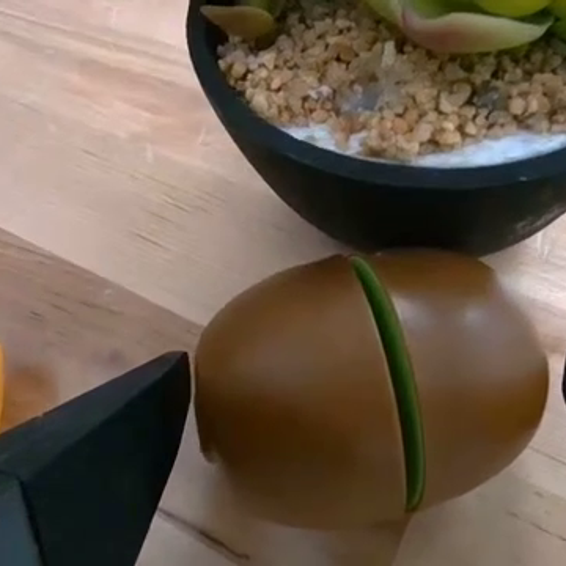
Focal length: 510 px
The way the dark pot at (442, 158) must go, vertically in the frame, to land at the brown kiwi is down.
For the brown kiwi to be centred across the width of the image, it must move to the left.
